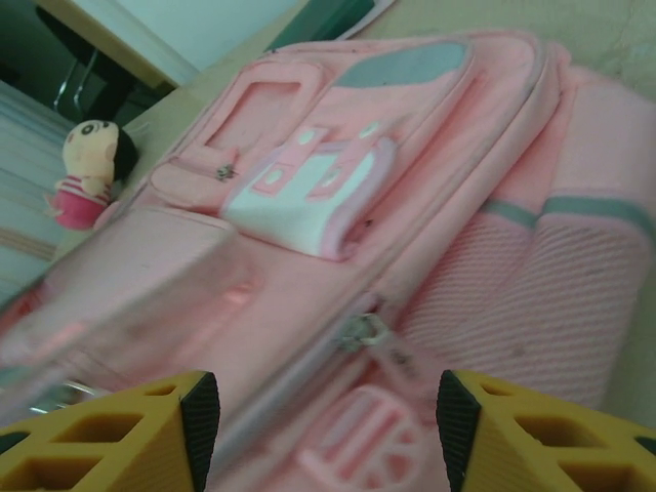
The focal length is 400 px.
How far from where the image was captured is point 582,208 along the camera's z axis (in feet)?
0.503

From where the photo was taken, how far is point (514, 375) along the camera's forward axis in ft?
0.468

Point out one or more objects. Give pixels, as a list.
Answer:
- bag (309,256)

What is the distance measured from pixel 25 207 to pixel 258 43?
1.852 ft

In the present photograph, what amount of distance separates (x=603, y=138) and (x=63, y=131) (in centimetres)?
95.6

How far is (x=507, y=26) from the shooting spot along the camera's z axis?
0.290 metres

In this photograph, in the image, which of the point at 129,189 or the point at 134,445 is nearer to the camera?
the point at 134,445

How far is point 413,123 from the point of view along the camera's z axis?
211 mm

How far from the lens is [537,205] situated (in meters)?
0.173

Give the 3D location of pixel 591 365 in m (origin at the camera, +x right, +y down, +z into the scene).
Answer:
(0.090, 0.041, 0.135)

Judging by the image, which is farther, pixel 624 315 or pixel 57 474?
pixel 624 315

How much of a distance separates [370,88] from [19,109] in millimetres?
826

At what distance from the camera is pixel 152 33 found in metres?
0.693

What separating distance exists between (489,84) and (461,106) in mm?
17

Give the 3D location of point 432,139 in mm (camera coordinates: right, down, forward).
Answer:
(55, -53, 207)

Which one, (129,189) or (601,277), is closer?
(601,277)

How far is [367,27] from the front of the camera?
403 millimetres

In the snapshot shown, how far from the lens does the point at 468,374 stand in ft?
0.287
